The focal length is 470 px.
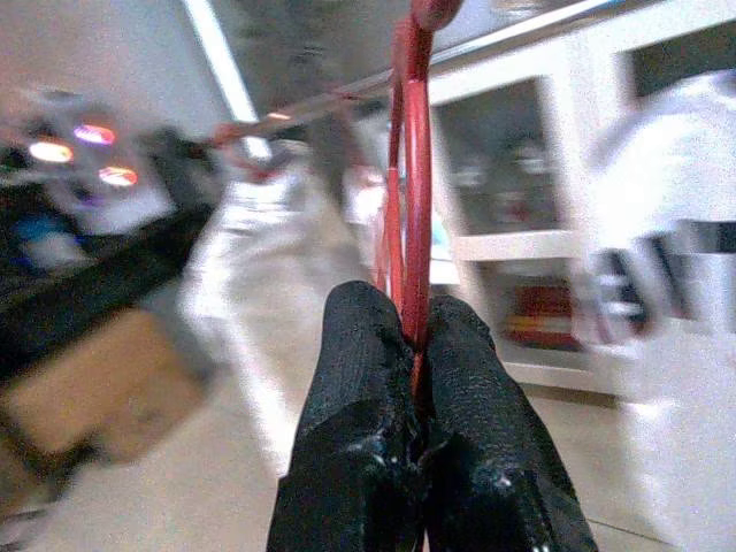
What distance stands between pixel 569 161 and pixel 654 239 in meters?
0.49

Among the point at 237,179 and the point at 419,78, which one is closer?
the point at 419,78

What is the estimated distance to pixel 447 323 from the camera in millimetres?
82

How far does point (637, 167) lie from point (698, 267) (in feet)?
0.35

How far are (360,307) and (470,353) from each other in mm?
20

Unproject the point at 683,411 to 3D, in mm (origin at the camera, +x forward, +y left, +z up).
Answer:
(512, -350, -155)

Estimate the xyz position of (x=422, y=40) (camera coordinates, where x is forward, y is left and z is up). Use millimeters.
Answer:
(81, -10, 40)

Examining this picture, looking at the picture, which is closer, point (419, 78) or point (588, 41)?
point (419, 78)

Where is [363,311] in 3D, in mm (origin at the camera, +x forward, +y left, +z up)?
(79, 0, -7)

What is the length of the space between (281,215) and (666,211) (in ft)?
1.38

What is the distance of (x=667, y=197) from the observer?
430 millimetres

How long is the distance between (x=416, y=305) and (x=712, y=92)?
41.9 centimetres

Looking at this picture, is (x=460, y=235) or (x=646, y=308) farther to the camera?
(x=460, y=235)

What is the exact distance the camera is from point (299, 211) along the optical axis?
0.62 metres

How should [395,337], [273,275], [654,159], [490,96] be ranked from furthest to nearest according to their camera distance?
[490,96]
[273,275]
[654,159]
[395,337]

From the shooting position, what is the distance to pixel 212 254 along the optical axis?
1.766ft

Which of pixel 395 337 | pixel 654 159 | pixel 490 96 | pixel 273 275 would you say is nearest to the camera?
pixel 395 337

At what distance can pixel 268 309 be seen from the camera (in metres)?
0.56

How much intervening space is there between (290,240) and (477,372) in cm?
55.0

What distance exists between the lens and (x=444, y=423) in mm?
63

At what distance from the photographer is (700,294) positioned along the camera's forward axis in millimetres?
436

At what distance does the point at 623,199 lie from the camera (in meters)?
0.46

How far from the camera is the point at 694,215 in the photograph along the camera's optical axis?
41.6 centimetres
